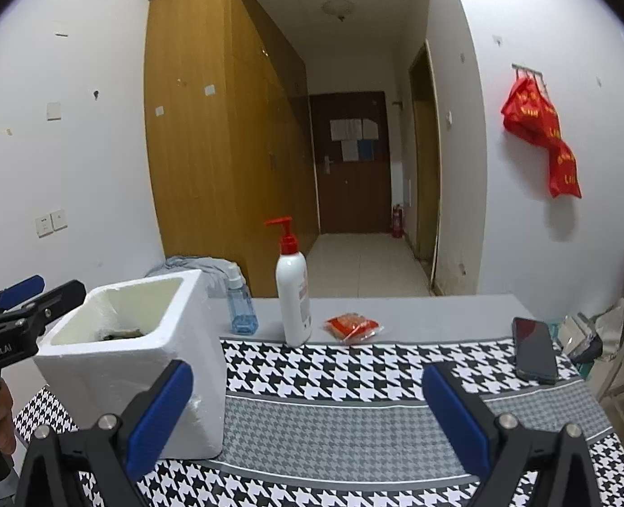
(1) How far is the point at (385, 224) beyond the point at (440, 93) as seen from the camera?
a. 7.7 ft
b. 12.4 ft
c. 20.1 ft
d. 4.8 ft
Solution: a
(2) How far apart are the point at (304, 54) and the point at (238, 322) in real space, point to point?
a. 52.9 ft
b. 25.6 ft
c. 6.0 ft
d. 12.4 ft
Solution: d
(3) hey which is further back, the point at (427, 198) or the point at (242, 197)
a. the point at (427, 198)
b. the point at (242, 197)
Solution: a
(4) As seen in the photo, which lies farther from the camera: the point at (250, 335) or the point at (304, 54)?
a. the point at (250, 335)
b. the point at (304, 54)
Solution: b
